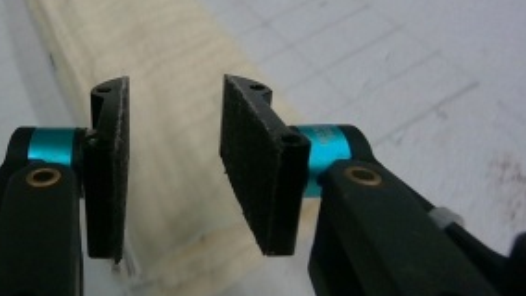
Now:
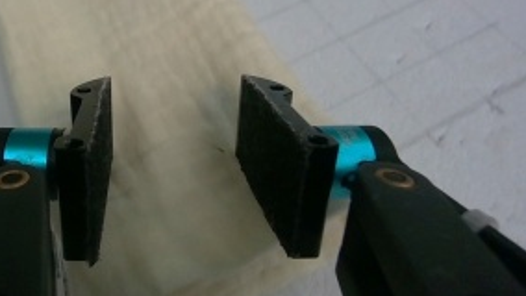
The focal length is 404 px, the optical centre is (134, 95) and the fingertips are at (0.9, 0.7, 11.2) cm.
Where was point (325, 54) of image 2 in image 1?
[307, 85]
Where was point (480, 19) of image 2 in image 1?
[427, 49]
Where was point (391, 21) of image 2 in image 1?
[357, 56]
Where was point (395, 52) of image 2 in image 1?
[361, 79]
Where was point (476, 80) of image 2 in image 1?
[426, 94]
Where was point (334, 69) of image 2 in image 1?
[314, 95]
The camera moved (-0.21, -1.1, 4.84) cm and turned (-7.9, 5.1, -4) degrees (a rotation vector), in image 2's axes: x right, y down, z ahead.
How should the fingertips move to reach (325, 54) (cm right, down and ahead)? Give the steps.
In image 1: (307, 85)
Lens distortion: small
Without the rotation = (307, 85) rotated by (7.9, -5.1, 4) degrees = (270, 41)
Disparity in x = 270 - 325 = -55 px
Pixels from centre = 270 - 134 = 136 px
Depth = (focal length * move right - pixels from centre * move ahead) / disparity = (404 * (-0.21) - 136 * 4.84) / (-55) = (-84.84 - 658.24) / (-55) = -743.08 / (-55) = 13.5 cm
Right of the camera = (x - centre x) * depth / focal length = (325 - 134) * 13.5 / 404 = 6.4 cm
Down from the camera = (y - centre y) * depth / focal length = (54 - 95) * 13.5 / 404 = -1.4 cm
From the fingertips = (right, down, depth) - fingertips = (6.4, -1.4, 13.5) - (0.9, 0.7, 11.2) = (5.5, -2.1, 2.3) cm
Between the fingers? no
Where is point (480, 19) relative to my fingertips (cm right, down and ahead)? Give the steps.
In image 1: (427, 49)
Lens distortion: small
Without the rotation = (427, 49) rotated by (7.9, -5.1, 4) degrees = (385, 15)
Disparity in x = 385 - 480 = -95 px
Pixels from centre = 385 - 134 = 251 px
Depth = (focal length * move right - pixels from centre * move ahead) / disparity = (404 * (-0.21) - 251 * 4.84) / (-95) = (-84.84 - 1214.84) / (-95) = -1299.68 / (-95) = 13.7 cm
Right of the camera: about 11.9 cm
Down from the camera: about -2.6 cm
From the fingertips = (right, down, depth) - fingertips = (11.9, -2.6, 13.7) - (0.9, 0.7, 11.2) = (11.0, -3.3, 2.5) cm
Between the fingers? no
